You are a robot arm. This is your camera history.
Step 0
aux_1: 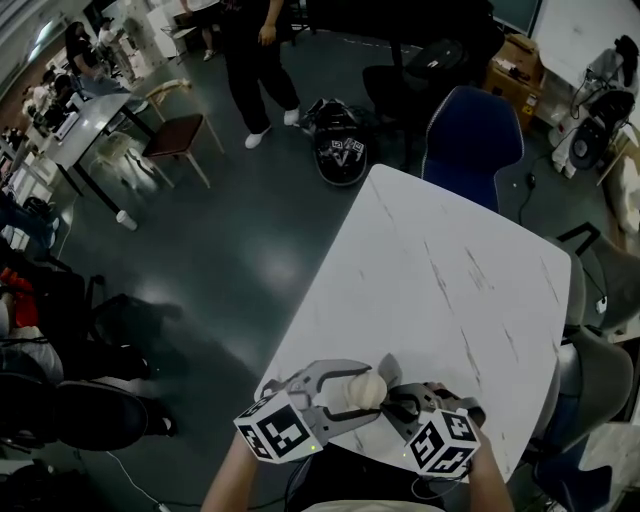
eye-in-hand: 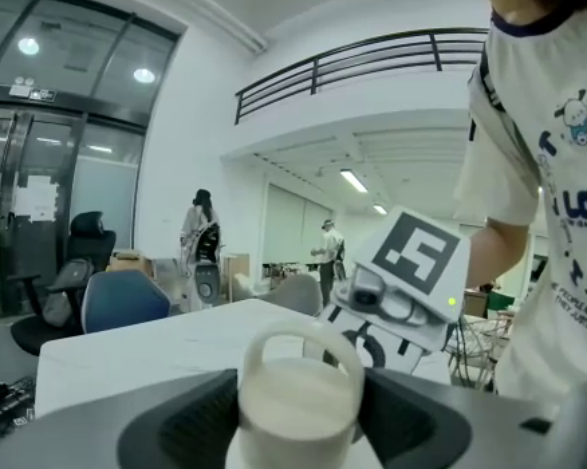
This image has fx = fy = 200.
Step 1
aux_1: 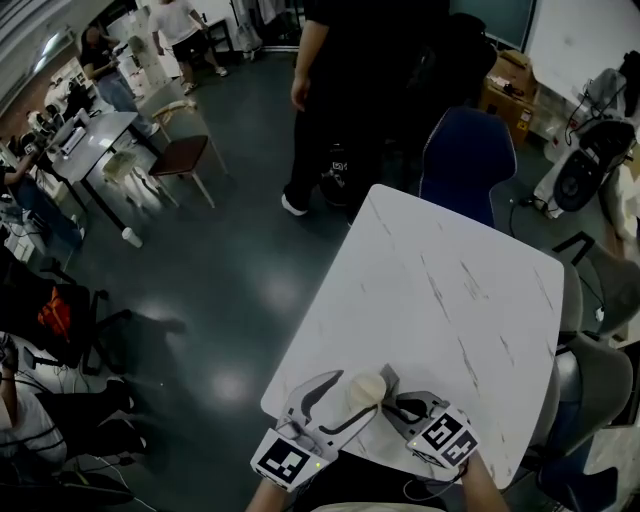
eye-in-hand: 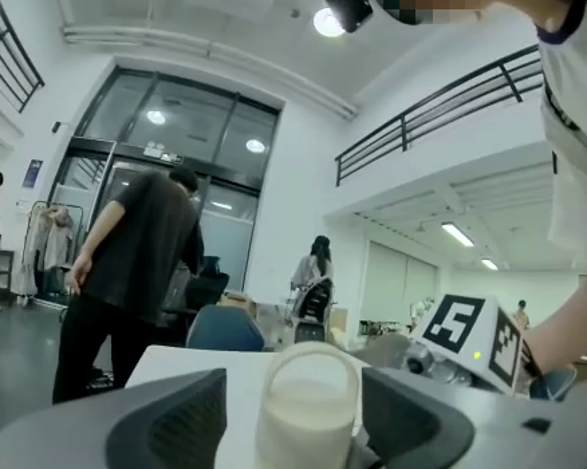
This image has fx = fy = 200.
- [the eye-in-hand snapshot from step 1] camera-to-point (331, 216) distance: 3.79 metres
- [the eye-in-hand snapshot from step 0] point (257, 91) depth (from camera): 3.24 metres
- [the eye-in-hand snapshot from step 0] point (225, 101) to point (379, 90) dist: 2.70 metres
